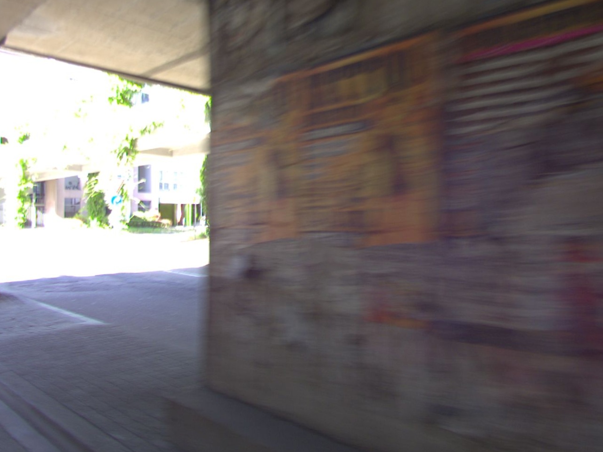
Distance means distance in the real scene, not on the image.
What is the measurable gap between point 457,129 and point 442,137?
74 millimetres

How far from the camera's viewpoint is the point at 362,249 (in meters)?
16.4

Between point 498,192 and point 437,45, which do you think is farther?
point 437,45

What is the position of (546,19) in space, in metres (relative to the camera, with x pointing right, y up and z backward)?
(0.86, 0.71, -1.65)

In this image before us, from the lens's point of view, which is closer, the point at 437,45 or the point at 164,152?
the point at 437,45

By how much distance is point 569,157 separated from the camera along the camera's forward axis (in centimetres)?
163

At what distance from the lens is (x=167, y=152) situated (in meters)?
26.7

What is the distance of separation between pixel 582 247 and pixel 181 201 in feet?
165

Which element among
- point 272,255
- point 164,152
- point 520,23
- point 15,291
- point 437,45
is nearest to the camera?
point 520,23

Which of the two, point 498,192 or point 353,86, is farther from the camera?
point 353,86

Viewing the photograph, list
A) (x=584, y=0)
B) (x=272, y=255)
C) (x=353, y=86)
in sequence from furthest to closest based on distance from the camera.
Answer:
(x=272, y=255) → (x=353, y=86) → (x=584, y=0)

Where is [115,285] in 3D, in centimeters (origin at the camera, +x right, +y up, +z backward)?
(-421, -130, -1062)

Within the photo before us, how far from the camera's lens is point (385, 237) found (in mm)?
2019

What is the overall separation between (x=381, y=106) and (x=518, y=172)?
0.64m

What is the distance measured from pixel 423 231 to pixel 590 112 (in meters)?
0.71

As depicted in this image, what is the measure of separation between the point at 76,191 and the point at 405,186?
1818 inches

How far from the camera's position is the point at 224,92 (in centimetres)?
284

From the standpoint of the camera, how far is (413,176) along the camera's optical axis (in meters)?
2.02

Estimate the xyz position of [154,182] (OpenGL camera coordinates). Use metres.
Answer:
(-15.39, 4.47, -48.81)

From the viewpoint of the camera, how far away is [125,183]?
2250 cm

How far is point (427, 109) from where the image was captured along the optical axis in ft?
6.36

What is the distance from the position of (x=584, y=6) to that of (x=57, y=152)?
31.1 m

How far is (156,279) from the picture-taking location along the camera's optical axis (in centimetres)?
1164
